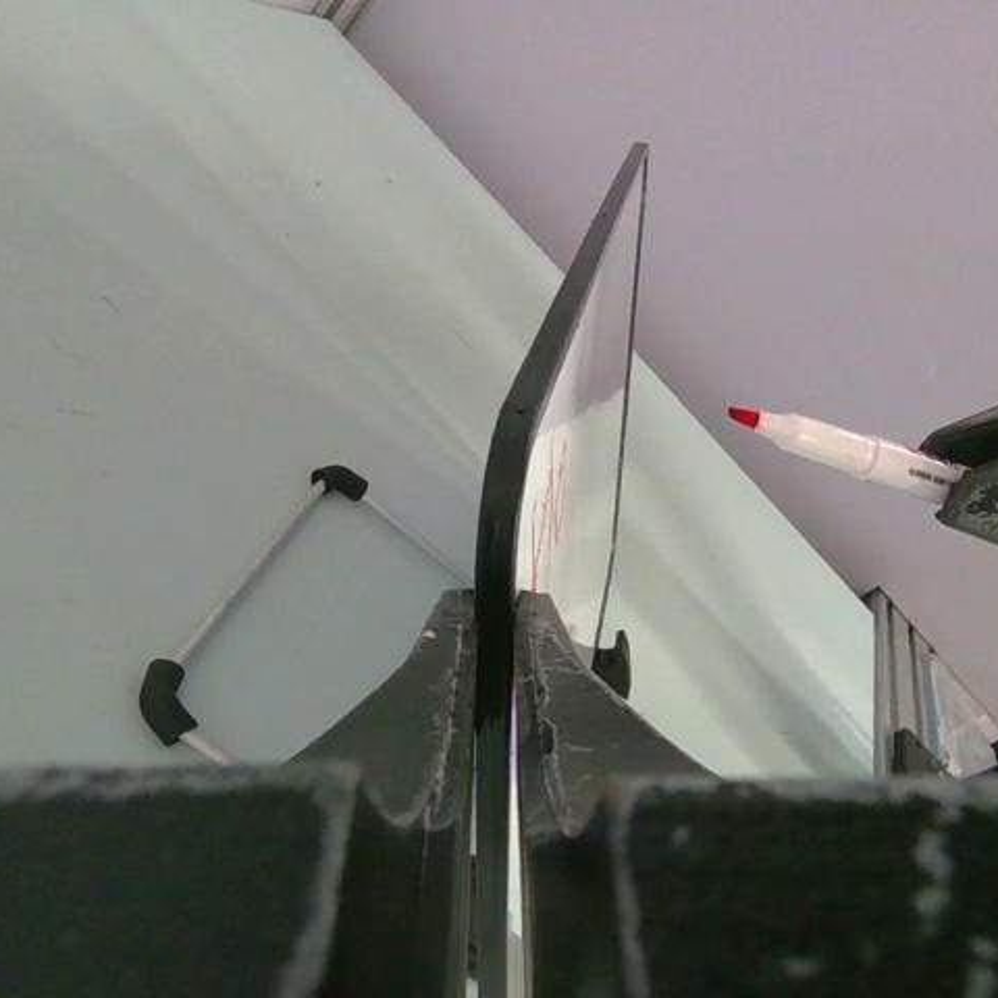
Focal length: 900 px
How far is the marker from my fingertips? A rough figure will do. 10 cm
